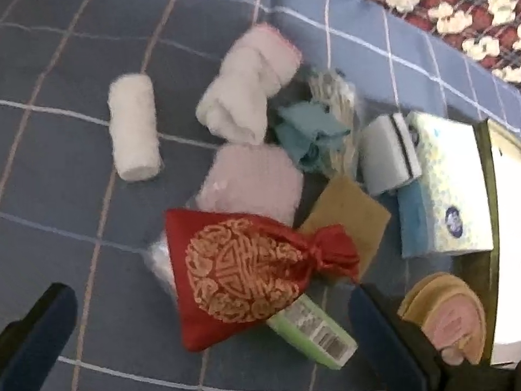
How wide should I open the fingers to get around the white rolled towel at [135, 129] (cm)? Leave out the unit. 3.6
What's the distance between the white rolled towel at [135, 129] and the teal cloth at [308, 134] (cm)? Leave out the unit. 12.5
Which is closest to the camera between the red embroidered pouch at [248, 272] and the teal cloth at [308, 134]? red embroidered pouch
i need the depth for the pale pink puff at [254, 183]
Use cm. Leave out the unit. 23.0
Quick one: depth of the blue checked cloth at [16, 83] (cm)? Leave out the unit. 25.1
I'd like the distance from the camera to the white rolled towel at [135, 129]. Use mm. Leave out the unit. 232
